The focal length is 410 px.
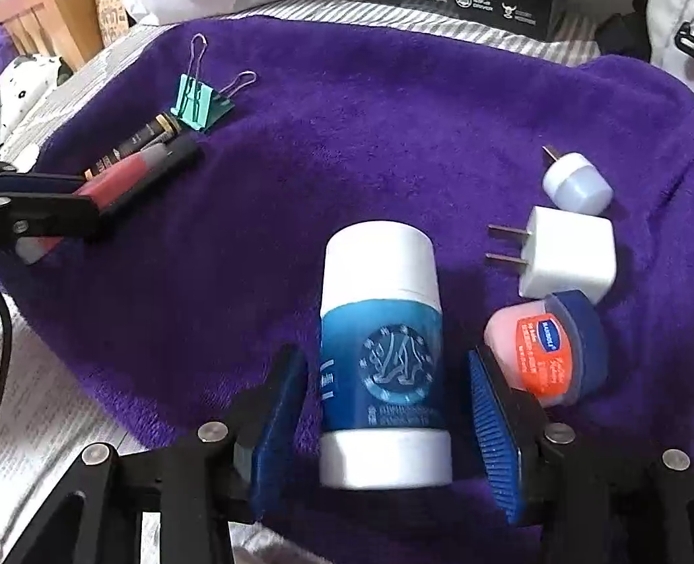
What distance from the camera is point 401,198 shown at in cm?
16.6

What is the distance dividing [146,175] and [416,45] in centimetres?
15.3

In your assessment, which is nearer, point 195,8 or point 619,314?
point 619,314

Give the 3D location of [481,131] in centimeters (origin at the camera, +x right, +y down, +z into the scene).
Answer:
(6.3, -7.2, 17.7)

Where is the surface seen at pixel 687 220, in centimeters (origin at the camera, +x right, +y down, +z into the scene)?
(12.7, -2.1, 11.2)

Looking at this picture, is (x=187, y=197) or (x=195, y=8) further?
(x=195, y=8)

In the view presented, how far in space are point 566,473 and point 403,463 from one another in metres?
0.037

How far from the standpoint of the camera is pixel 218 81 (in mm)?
230

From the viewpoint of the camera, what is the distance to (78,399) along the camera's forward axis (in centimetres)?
15.0

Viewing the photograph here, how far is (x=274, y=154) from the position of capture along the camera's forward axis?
0.191 m

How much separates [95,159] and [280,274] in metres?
0.161

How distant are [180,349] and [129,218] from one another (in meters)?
0.085

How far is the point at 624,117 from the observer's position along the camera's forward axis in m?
0.141

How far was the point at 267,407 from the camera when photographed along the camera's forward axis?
90mm

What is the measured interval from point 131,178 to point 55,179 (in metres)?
0.043

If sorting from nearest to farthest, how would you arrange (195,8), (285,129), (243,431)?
(243,431), (285,129), (195,8)

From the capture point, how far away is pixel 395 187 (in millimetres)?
170

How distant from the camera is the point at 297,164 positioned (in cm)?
18.5

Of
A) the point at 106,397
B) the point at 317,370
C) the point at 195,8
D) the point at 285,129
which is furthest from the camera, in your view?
the point at 195,8

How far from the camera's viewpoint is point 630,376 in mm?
113

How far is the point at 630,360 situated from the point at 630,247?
49 mm

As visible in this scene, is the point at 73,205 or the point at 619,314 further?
the point at 73,205

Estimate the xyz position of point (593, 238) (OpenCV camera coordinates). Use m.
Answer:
(0.080, -0.013, 0.115)
